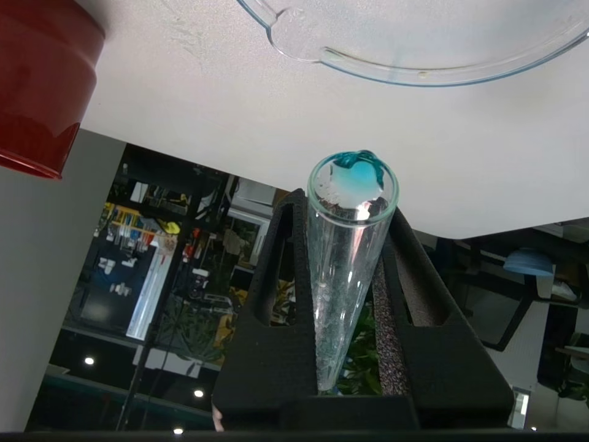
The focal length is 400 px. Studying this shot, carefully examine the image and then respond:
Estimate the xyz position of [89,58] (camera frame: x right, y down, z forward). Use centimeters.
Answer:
(-11.5, -9.1, 22.3)

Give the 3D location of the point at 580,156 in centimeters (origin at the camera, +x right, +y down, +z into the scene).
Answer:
(15.4, -3.5, 20.8)

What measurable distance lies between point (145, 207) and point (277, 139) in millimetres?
1918

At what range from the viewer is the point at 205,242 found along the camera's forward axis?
7.421 feet

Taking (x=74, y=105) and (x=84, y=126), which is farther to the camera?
(x=84, y=126)

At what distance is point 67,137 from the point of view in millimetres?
220

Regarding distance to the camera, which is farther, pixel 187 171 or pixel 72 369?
pixel 72 369

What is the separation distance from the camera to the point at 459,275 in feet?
6.685

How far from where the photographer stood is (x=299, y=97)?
0.800 ft

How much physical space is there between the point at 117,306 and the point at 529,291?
372.7cm

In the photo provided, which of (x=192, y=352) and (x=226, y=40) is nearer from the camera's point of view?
(x=226, y=40)

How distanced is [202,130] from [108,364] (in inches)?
177.15

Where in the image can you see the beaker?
(424, 48)

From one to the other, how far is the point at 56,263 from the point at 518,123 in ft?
2.669

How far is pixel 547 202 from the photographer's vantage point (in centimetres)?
28.6

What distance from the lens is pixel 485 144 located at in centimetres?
22.9

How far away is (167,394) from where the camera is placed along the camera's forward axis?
382.1 cm

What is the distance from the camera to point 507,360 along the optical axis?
9.762ft
